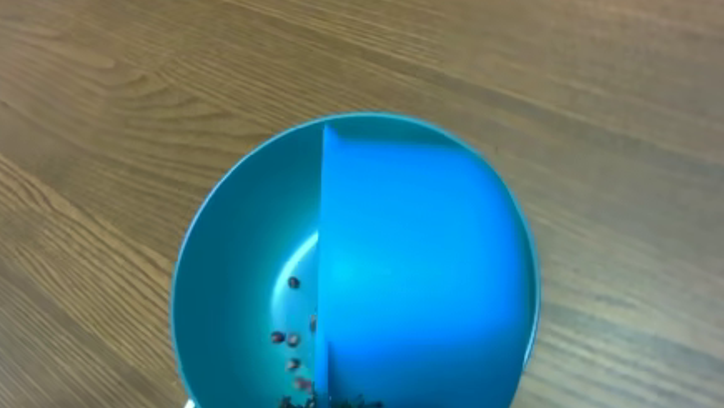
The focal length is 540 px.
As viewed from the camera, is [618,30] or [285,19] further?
[285,19]

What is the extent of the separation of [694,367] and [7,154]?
530 millimetres

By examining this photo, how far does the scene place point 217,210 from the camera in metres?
0.272

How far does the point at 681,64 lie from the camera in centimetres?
34.9

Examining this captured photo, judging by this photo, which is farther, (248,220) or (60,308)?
(60,308)

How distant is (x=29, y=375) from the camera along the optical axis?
0.370 m

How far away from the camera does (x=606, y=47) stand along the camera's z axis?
1.198ft

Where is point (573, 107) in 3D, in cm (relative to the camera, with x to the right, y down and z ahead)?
(13.3, -6.1, 35.4)

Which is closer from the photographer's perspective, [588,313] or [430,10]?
[588,313]

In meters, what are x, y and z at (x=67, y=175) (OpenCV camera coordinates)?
(-0.243, -0.023, 0.433)

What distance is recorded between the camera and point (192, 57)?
45.0cm

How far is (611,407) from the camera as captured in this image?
283mm

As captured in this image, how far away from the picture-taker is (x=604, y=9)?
0.377 meters

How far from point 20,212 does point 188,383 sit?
0.294 meters

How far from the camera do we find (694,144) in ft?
1.074

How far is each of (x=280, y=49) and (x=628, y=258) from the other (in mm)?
289

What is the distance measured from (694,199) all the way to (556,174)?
75mm
